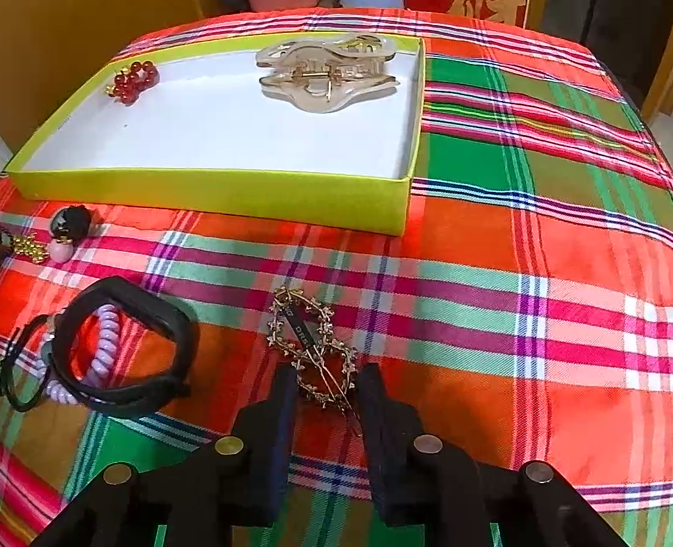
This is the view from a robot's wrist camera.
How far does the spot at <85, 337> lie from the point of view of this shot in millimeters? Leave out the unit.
141
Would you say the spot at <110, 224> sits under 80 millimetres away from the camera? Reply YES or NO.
NO.
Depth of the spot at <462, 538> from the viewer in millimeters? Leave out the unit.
47
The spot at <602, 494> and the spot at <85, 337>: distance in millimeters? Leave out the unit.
230
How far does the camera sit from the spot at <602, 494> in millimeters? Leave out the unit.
91
